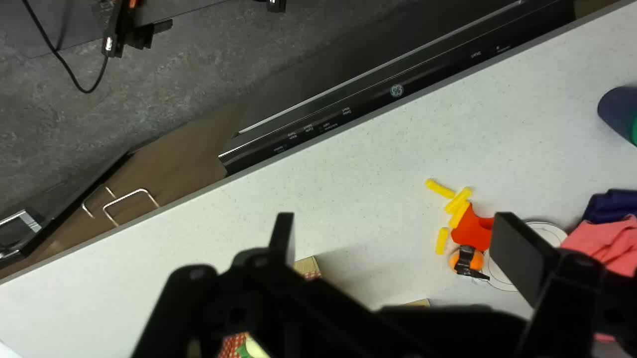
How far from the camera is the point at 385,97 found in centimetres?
57.5

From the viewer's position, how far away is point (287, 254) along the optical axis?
0.417ft

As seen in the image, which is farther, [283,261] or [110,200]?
[110,200]

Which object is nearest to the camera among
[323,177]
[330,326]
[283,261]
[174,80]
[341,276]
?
[330,326]

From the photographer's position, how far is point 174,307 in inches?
3.70

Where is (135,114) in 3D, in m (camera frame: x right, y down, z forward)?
(-0.732, -0.257, 1.448)

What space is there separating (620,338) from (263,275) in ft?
0.371

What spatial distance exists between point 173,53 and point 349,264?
1.086 m

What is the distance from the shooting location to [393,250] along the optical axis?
0.653m

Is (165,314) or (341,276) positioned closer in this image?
(165,314)

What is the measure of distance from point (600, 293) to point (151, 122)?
1580 millimetres

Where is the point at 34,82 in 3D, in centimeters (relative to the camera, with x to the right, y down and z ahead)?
(-107.7, -36.7, 137.7)

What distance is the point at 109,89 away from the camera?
4.598ft

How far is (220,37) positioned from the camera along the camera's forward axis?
130.8 centimetres

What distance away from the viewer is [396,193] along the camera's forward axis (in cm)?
59.4

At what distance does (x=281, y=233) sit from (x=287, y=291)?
0.042 meters

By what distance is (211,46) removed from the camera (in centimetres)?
132.3

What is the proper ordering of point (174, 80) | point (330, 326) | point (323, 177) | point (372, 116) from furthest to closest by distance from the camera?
point (174, 80)
point (323, 177)
point (372, 116)
point (330, 326)

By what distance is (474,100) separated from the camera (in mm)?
522

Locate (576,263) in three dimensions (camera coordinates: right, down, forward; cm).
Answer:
(7.9, 2.6, 11.3)

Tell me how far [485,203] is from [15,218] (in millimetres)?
1120

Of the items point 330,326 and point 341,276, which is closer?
point 330,326

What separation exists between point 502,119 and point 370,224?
0.261 meters
